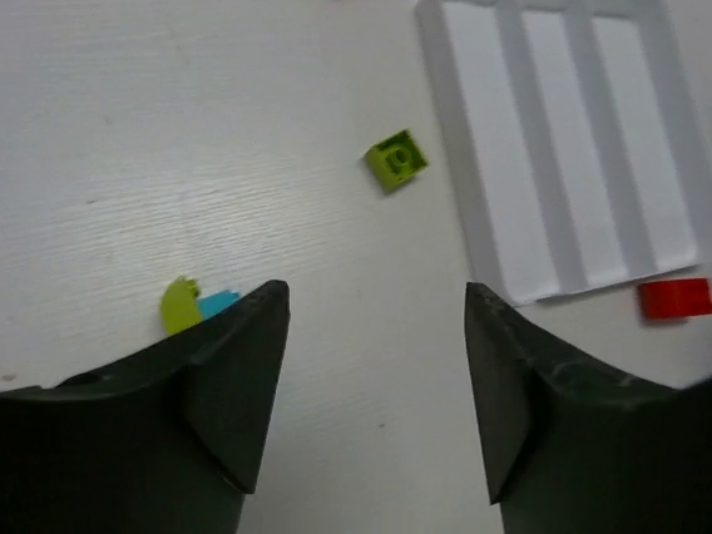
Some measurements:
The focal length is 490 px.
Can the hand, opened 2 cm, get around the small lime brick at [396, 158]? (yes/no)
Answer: No.
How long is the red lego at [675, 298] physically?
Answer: 5.9 cm.
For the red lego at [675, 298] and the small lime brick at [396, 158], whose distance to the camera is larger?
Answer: The red lego.
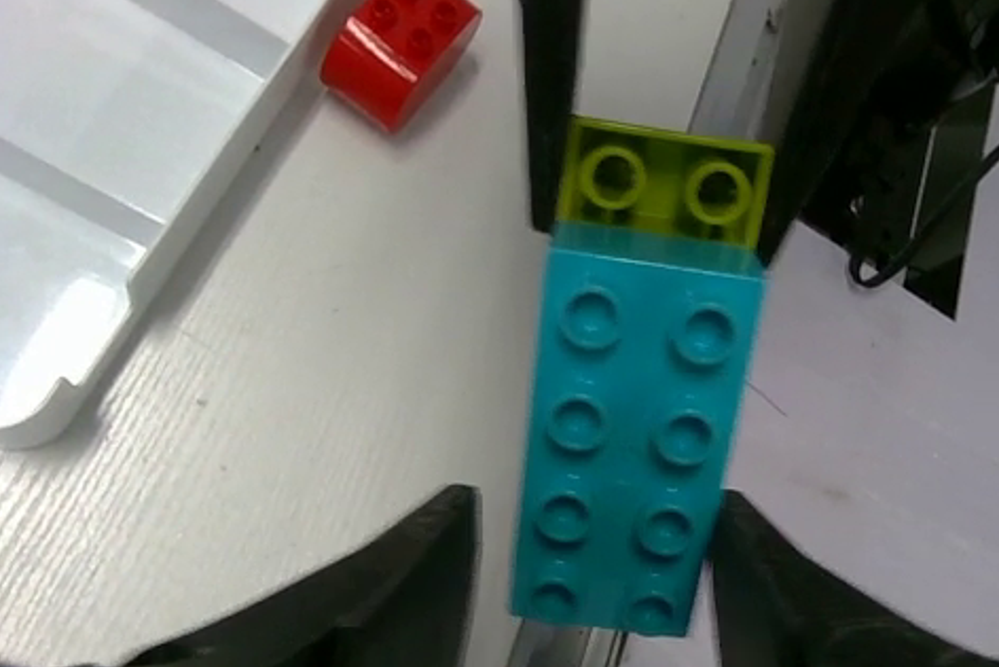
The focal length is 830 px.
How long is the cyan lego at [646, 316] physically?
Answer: 6.4 cm.
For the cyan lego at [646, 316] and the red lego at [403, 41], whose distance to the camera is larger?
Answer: The red lego.
